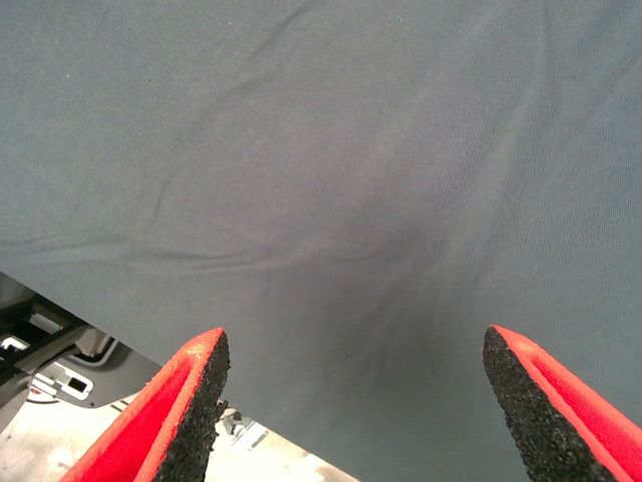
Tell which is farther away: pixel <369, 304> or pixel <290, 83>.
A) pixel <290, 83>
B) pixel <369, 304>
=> B)
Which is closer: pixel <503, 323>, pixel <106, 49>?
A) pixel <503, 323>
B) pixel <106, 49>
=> B)
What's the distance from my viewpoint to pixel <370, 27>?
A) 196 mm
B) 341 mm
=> A)
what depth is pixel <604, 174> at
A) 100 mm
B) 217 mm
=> B)
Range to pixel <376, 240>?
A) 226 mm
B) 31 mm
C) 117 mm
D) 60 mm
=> A)
